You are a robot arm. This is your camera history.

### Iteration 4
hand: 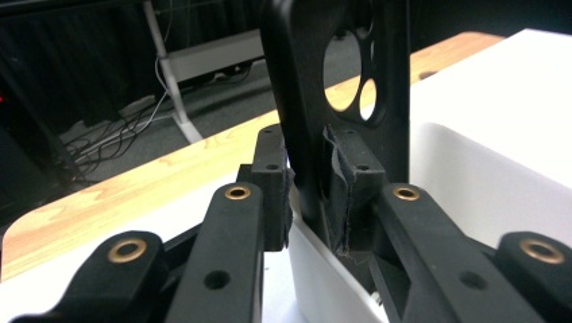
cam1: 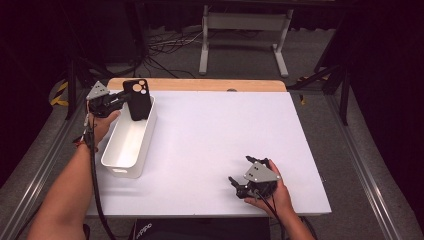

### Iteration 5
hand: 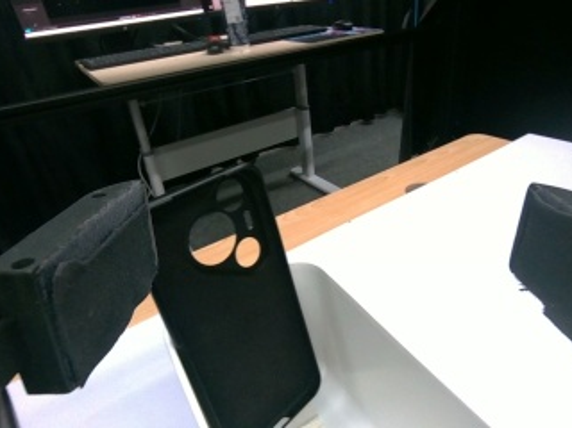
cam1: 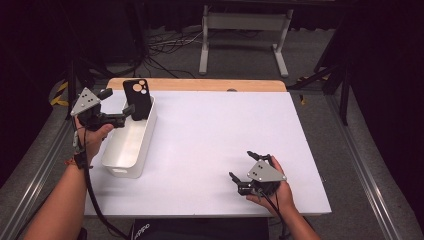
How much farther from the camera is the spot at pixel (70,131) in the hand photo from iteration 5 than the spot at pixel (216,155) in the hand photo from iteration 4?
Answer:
1.46 metres
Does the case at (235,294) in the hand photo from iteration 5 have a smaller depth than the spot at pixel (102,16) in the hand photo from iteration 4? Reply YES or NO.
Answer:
YES
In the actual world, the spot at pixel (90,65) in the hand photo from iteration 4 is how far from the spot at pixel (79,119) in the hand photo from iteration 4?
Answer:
0.32 metres
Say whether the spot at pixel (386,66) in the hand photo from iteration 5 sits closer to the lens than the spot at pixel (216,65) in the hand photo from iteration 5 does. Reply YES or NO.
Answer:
NO
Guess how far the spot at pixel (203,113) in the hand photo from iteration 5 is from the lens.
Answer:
2.02 metres
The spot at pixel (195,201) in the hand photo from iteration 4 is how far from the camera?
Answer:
0.25 metres
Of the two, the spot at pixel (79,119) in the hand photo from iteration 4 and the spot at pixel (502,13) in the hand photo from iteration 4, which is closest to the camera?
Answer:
The spot at pixel (502,13) in the hand photo from iteration 4
